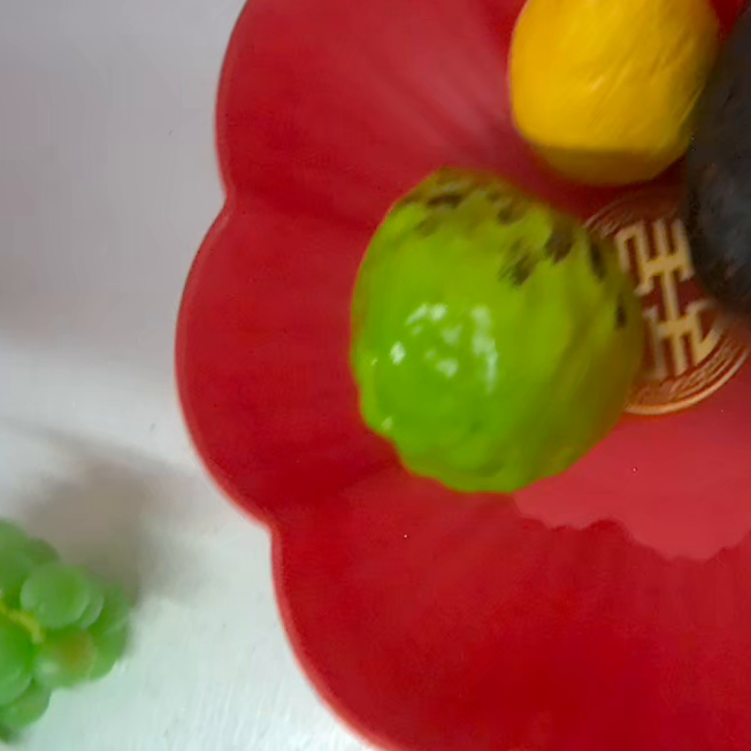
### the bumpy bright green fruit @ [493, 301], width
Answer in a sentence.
The breadth of the bumpy bright green fruit @ [493, 301] is about 0.067 m.

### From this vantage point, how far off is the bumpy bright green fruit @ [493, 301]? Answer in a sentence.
The scene depth at the bumpy bright green fruit @ [493, 301] is 0.164 m.

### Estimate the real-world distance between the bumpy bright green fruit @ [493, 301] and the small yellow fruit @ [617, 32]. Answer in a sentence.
As the crow flies, the bumpy bright green fruit @ [493, 301] to the small yellow fruit @ [617, 32] is 0.068 m.

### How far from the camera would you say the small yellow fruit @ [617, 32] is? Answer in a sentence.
In camera coordinates, the small yellow fruit @ [617, 32] has a depth of 0.177 m.

